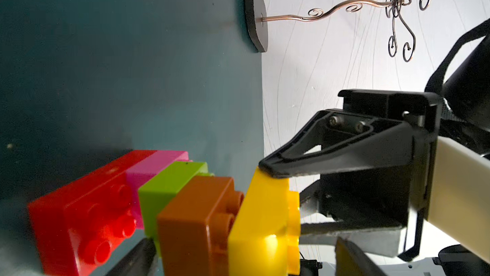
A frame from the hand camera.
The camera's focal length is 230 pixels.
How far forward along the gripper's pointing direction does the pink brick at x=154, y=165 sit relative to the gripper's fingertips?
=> about 1.3 inches
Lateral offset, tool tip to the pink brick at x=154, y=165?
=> left: 1.9 inches
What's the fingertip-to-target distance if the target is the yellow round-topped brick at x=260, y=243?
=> about 1.3 inches
